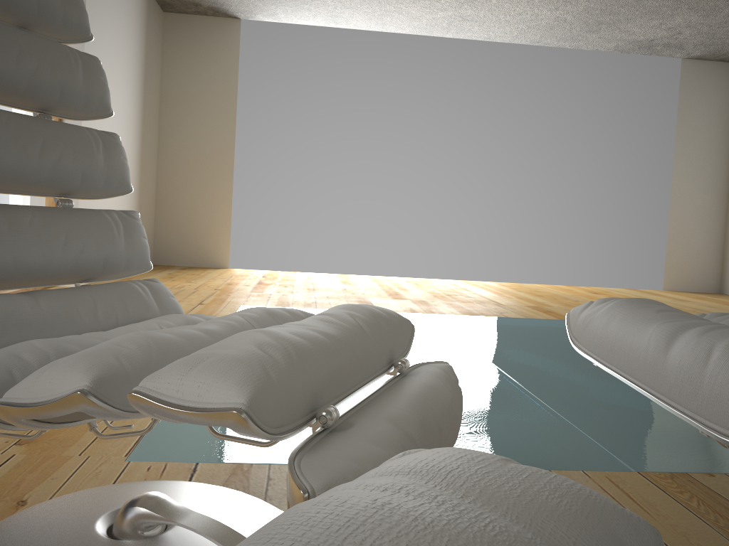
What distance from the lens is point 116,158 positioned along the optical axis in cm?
118

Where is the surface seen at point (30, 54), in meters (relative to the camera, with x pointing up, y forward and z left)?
(0.33, 1.04, 0.55)

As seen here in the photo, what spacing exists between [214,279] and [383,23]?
2.94 metres

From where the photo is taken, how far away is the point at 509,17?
5.66m

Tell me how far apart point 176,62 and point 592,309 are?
5958 millimetres

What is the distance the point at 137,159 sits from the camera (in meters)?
5.43

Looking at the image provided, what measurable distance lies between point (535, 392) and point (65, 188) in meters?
1.56

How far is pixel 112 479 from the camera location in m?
1.21

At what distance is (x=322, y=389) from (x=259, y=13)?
5890 millimetres

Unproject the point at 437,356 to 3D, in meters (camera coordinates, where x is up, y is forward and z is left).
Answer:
(-0.42, 2.56, -0.30)

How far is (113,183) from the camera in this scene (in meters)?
1.18

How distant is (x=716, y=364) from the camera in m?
0.58

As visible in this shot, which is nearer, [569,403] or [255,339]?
[255,339]

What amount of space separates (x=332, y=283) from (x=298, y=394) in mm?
4753

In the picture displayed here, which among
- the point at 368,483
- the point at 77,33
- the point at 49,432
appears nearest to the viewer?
the point at 368,483

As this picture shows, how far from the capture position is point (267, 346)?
0.64 m

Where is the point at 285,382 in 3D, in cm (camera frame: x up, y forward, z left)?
(-12, 61, 8)

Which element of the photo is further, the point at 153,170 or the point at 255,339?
the point at 153,170

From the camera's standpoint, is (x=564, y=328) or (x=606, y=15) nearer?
(x=564, y=328)

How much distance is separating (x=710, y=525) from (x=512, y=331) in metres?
2.16

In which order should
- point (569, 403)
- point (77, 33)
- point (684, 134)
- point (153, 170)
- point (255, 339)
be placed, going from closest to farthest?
1. point (255, 339)
2. point (77, 33)
3. point (569, 403)
4. point (153, 170)
5. point (684, 134)

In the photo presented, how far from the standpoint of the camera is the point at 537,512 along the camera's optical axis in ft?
0.67

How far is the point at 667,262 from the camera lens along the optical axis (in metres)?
6.71
